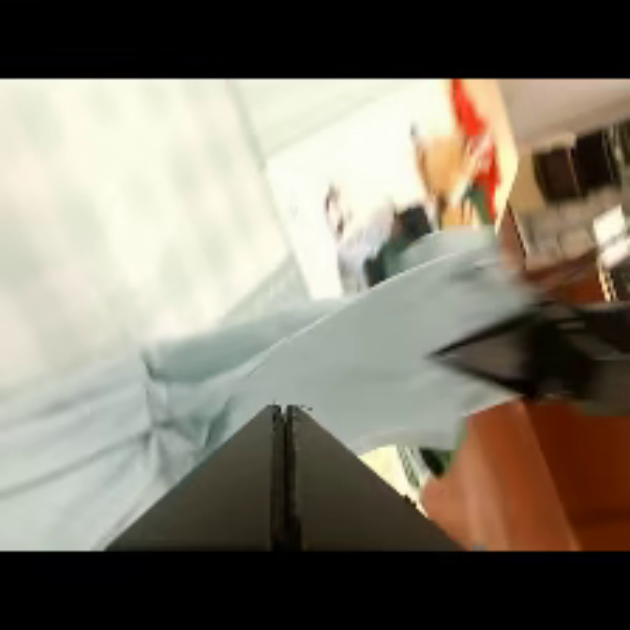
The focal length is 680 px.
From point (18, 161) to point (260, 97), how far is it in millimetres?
388

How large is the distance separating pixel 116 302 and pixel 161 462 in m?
0.135

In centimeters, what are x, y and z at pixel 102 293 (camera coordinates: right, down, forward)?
(-14.8, -2.5, 52.4)

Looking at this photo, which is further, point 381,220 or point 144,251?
point 381,220

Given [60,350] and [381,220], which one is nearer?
[60,350]

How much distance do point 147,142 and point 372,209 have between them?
1.612 feet

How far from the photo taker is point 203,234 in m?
0.656

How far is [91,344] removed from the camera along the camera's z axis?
50.8 centimetres

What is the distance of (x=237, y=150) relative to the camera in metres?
0.734

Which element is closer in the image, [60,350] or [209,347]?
[60,350]

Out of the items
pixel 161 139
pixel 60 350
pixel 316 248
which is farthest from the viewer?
pixel 316 248

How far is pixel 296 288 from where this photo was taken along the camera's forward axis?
0.802 metres

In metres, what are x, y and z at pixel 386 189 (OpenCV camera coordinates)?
(0.149, -0.218, 1.080)

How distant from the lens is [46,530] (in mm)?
449

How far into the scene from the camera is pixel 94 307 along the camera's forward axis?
1.689 ft

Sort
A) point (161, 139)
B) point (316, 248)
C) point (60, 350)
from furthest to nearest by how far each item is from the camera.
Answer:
1. point (316, 248)
2. point (161, 139)
3. point (60, 350)

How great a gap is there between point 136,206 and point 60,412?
0.630ft

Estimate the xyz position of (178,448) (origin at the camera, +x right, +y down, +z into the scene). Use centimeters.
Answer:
(-9.7, 10.4, 57.0)

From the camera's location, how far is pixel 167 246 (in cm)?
60.3

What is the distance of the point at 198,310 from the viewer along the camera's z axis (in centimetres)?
62.8

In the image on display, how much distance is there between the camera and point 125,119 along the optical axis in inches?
22.53

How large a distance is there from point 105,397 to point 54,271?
102 millimetres

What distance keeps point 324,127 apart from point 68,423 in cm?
60.5
